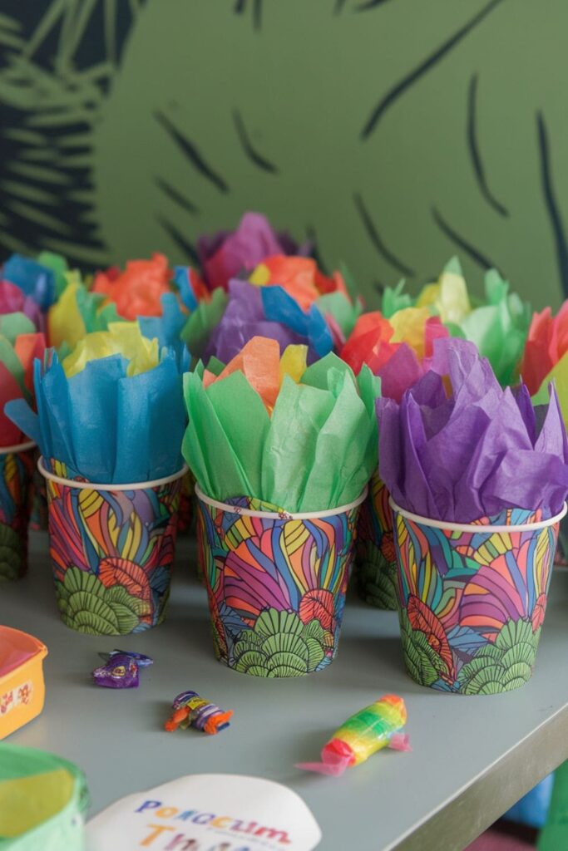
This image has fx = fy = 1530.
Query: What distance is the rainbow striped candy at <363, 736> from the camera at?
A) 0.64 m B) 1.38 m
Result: A
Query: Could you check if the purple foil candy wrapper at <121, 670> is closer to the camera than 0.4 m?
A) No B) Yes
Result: A
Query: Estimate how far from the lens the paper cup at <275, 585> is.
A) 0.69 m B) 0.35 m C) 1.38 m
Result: A
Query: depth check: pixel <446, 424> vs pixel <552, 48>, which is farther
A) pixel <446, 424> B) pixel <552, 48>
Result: B
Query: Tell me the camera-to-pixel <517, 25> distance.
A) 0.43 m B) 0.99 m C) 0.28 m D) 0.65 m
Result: B
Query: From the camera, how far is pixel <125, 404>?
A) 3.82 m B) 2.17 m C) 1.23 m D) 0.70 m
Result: D
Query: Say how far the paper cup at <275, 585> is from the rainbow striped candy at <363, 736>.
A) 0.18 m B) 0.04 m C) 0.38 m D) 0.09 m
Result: D
